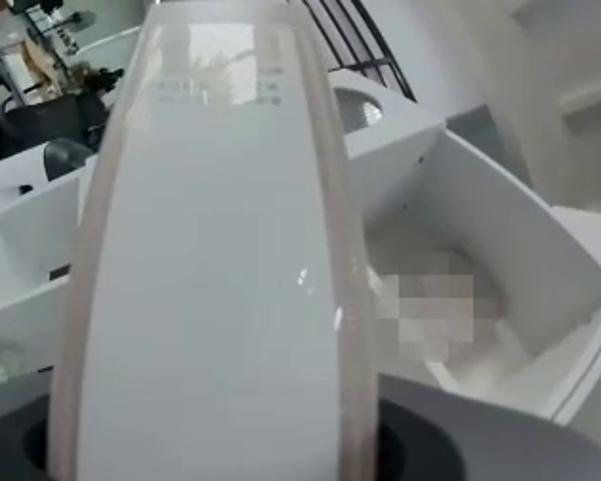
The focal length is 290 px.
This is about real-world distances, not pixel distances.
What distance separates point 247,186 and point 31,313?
0.46m

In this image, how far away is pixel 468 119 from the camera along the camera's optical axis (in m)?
3.26

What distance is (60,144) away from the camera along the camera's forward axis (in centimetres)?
87.4

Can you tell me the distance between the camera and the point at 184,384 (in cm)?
5.4

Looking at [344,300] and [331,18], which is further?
[331,18]

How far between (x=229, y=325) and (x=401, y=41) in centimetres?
358.4

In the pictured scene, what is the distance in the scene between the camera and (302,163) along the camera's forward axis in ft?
0.25

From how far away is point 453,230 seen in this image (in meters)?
0.58

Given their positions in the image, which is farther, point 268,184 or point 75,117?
point 75,117

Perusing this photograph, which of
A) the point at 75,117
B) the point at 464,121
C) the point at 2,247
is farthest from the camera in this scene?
the point at 464,121

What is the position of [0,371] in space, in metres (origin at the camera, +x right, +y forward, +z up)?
(-0.449, 0.279, -0.229)

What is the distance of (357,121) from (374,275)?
0.31 meters

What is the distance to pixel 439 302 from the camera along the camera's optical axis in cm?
51.2

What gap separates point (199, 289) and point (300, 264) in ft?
0.08

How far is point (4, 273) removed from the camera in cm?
37.7

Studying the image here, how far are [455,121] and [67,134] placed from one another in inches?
151.18

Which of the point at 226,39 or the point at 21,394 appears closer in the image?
the point at 21,394

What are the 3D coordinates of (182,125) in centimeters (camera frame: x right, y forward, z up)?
(-3.2, 7.1, 3.2)

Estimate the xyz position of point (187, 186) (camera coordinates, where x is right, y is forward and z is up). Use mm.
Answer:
(-28, 67, 14)

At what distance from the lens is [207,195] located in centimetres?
6.7

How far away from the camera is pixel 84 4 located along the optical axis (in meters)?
3.48

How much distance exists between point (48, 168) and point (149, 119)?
120.0 centimetres

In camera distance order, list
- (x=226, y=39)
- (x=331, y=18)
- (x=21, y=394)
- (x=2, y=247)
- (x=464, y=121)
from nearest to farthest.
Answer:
1. (x=21, y=394)
2. (x=226, y=39)
3. (x=2, y=247)
4. (x=331, y=18)
5. (x=464, y=121)
